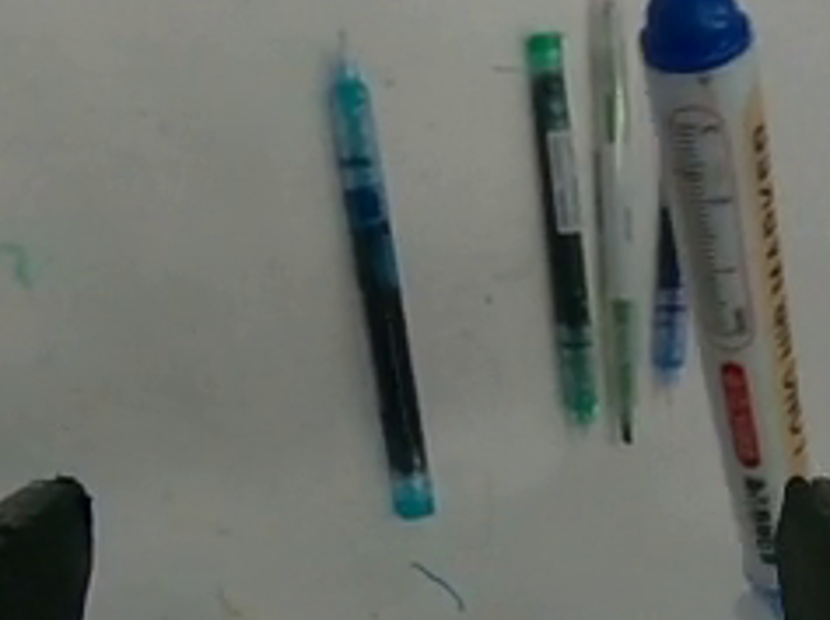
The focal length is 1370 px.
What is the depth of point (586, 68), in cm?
42.2
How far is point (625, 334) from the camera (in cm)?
42.7
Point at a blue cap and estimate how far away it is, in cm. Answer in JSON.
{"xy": [695, 26], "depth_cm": 13.6}
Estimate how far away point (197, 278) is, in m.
0.303
